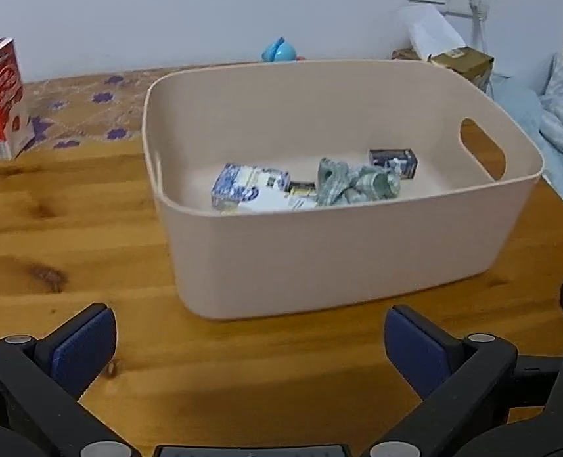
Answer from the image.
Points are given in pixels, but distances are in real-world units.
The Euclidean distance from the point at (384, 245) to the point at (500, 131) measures 17.6 centimetres.
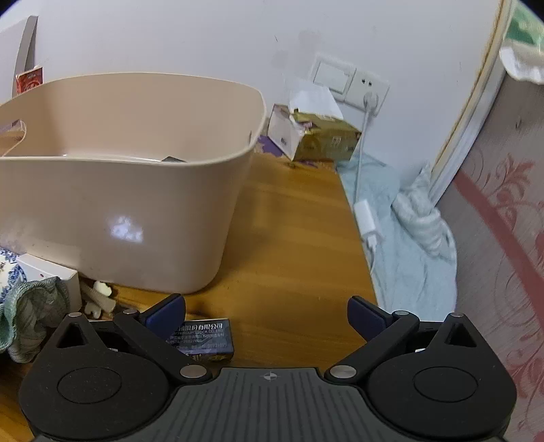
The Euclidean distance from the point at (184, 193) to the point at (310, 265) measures 15.9 centimetres.
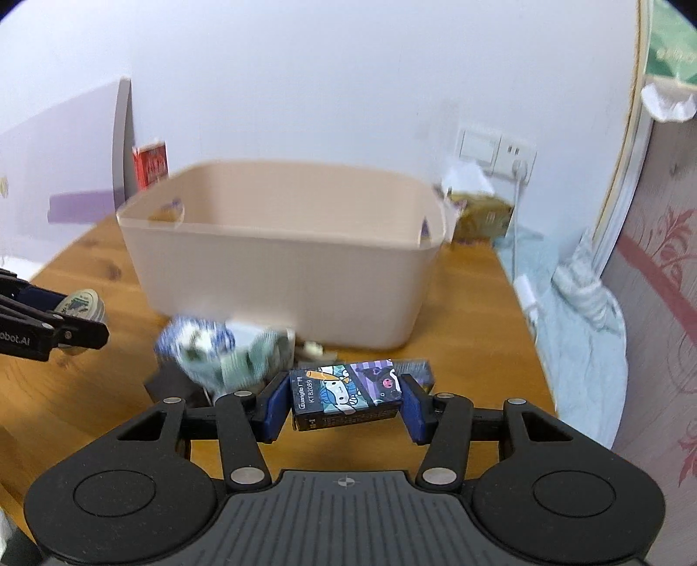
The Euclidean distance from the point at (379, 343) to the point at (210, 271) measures 15.2 centimetres.
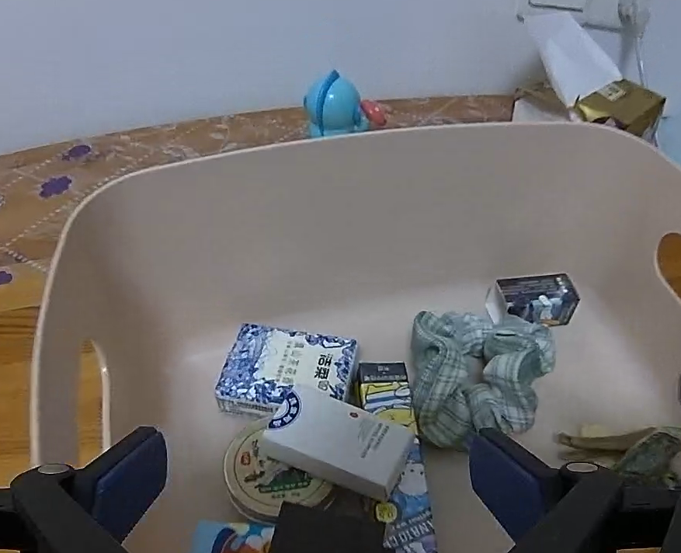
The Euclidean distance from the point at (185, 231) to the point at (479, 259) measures 16.5 centimetres.
